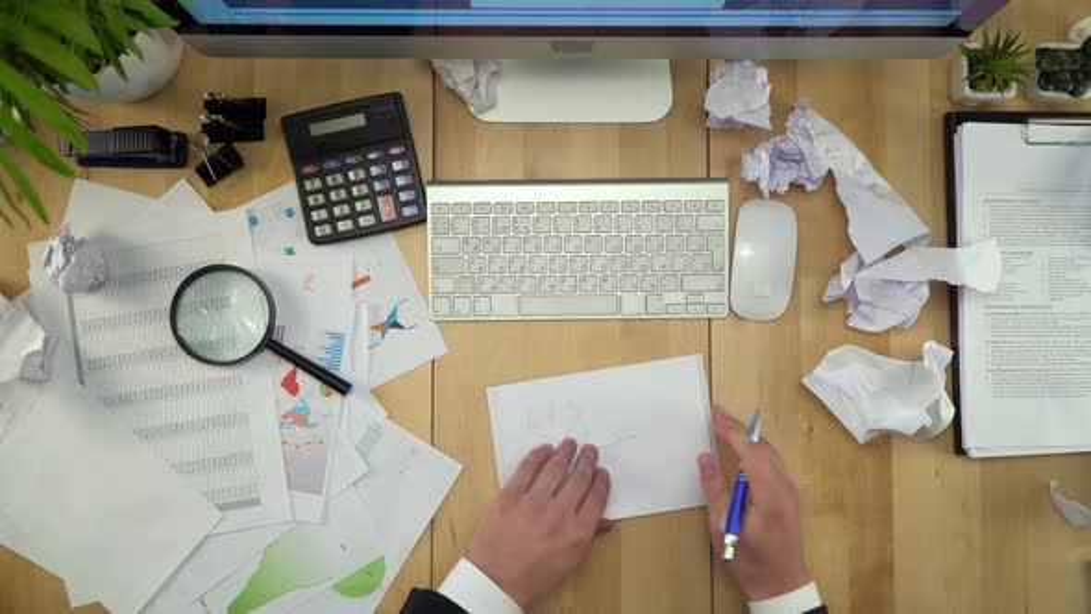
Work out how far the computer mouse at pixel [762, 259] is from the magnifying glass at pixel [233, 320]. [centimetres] About 49.0 cm.
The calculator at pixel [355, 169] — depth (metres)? About 0.934 m from the camera.
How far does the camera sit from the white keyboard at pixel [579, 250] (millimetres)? Looks like 942 mm.
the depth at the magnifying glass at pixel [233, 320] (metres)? Its depth is about 0.931 m.
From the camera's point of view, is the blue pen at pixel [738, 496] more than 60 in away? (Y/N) N.
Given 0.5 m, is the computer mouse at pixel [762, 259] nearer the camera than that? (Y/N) N.
